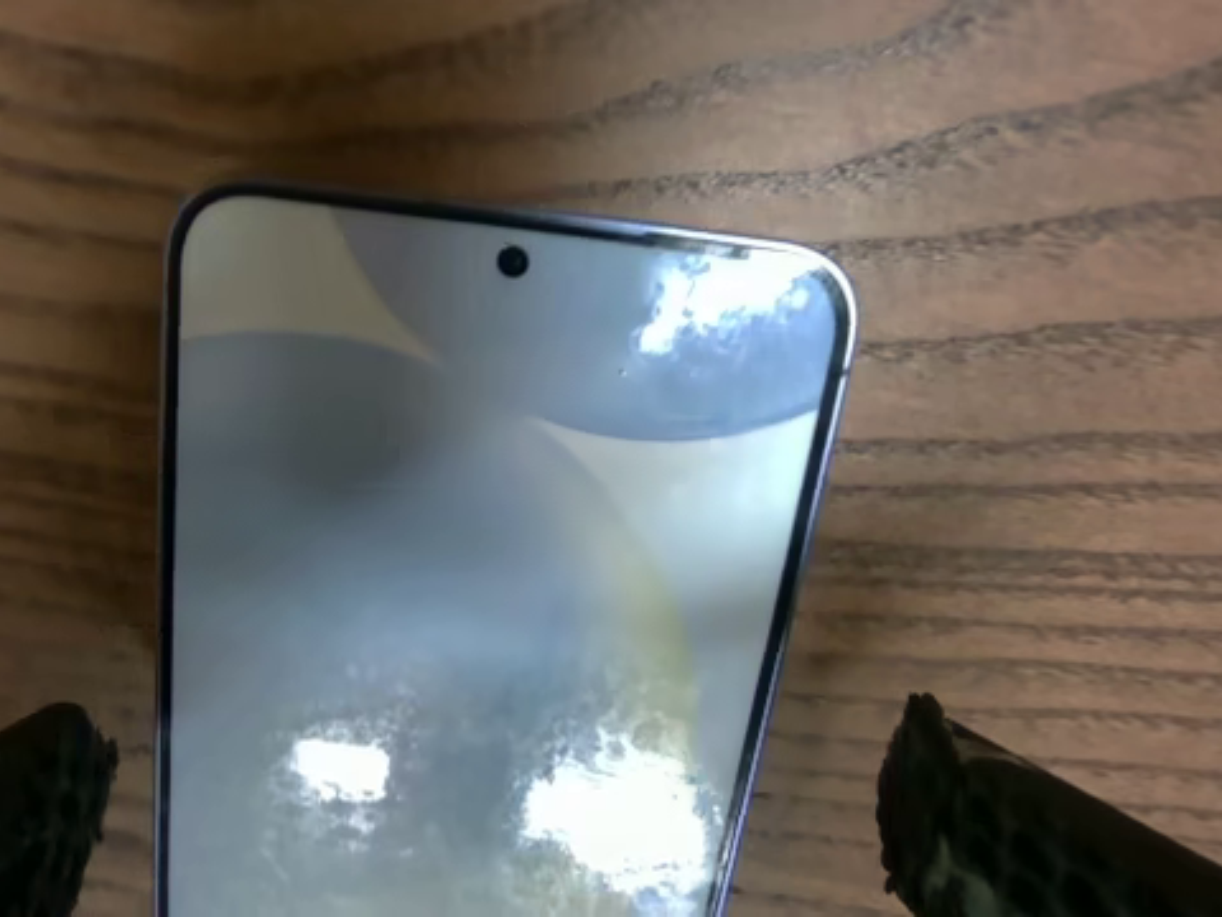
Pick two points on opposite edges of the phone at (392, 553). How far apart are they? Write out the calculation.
True size: about 8.5 cm
Edges: (165, 549), (804, 561)
Size in the image = sqrt((804 - 165)^2 + (561 - 549)^2) = 639 px
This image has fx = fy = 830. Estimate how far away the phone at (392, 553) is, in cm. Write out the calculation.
Depth = focal length * true size / size in the image = 830 * 8.5 / 639 = 11.0 cm
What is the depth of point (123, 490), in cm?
10.9
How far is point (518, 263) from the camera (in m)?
0.100
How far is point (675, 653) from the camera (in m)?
0.111
